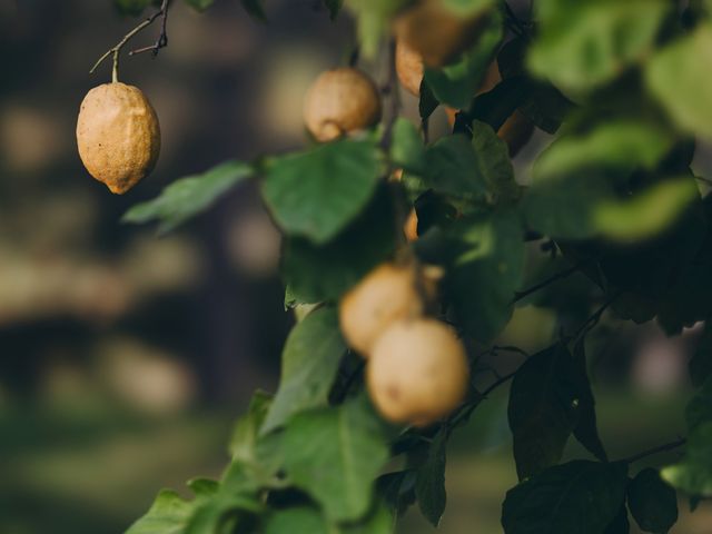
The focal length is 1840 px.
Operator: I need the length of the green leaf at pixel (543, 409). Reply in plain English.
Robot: That's around 0.3 ft.
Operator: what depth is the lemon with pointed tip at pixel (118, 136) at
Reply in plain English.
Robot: The camera is 4.6 ft from the lemon with pointed tip at pixel (118, 136).
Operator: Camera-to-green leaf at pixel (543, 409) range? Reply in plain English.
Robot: Somewhere near 4.7 ft.
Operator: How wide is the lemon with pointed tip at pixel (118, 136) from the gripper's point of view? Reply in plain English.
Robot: That'd be about 0.2 ft.
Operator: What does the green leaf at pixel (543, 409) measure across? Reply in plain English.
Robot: Best guess: 0.2 ft.
